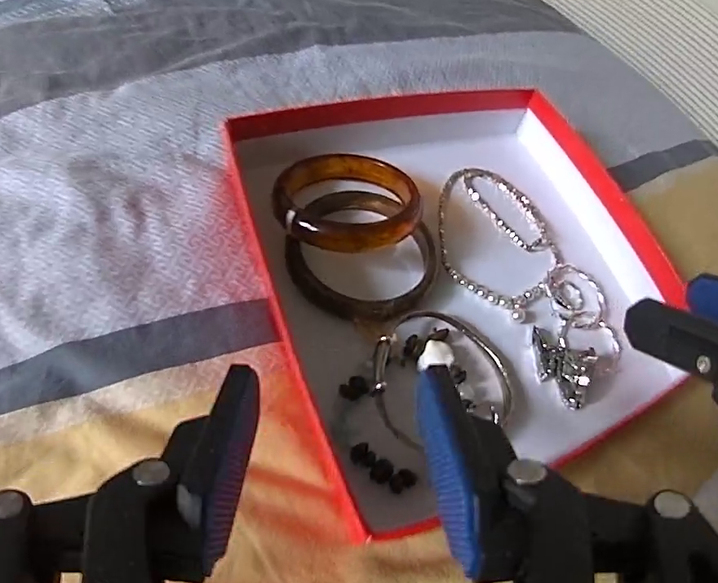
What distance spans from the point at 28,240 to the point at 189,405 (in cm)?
12.3

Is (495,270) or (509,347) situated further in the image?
(495,270)

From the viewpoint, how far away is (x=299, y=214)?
0.22 meters

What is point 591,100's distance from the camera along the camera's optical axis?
0.38 metres

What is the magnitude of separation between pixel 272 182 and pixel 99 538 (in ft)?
0.73

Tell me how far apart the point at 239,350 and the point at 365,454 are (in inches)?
2.70

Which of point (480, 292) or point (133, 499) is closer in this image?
point (133, 499)

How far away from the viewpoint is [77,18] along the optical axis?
336mm

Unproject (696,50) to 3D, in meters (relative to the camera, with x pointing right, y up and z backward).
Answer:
(0.763, 0.511, -0.834)

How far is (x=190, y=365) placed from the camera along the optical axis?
0.655 ft

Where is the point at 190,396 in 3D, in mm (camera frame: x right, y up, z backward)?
(-68, -44, -192)

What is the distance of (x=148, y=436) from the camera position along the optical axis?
0.18 metres

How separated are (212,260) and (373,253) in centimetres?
7.9

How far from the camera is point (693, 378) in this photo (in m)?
0.24

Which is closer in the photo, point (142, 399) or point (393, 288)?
point (142, 399)

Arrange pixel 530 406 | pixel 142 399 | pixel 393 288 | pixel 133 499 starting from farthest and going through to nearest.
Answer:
1. pixel 393 288
2. pixel 530 406
3. pixel 142 399
4. pixel 133 499

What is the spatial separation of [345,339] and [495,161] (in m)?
0.16

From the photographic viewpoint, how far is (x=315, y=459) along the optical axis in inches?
7.51

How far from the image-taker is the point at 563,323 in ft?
0.82

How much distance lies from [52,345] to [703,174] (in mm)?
488

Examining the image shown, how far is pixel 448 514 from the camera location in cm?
8.5

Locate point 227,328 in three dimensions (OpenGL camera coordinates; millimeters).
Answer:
(-57, -16, -213)

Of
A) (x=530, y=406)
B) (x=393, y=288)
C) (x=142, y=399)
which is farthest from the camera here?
(x=393, y=288)
